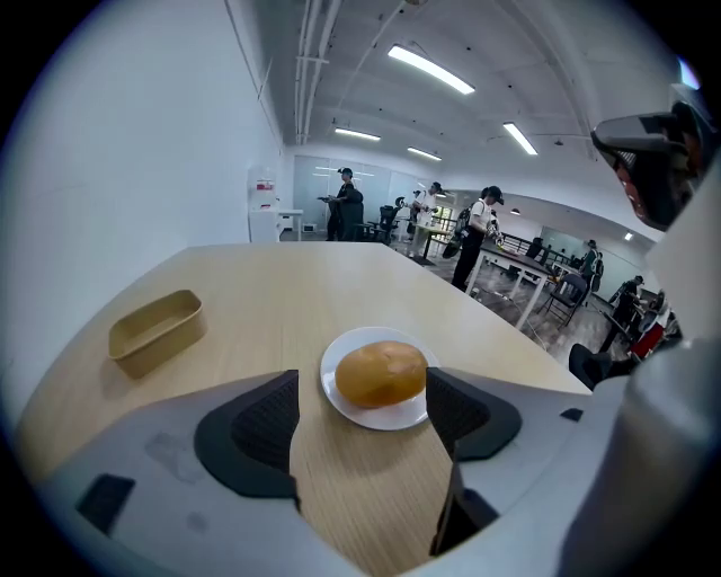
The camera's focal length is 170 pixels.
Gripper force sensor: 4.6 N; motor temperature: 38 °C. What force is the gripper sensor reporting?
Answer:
The gripper force sensor is reporting 4.6 N.
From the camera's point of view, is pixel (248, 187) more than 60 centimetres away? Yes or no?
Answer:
Yes.
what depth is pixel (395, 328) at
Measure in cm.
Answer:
27.7
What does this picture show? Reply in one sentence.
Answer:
A robot gripper is positioned over a light wooden table that holds a rounded orange-brown item on a white plate and a tan open container.
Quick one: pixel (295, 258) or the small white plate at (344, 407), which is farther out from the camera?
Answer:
pixel (295, 258)
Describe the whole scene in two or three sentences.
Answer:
A wide-angle view looks past two dark gripper fingers onto a light wooden table with a plated food-like item and an open tan container. Behind it is a large white room with bright ceiling lights, where several people in dark caps stand near other tables and chairs.
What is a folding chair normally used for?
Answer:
It is used for sitting on, and it can be folded away for storage.
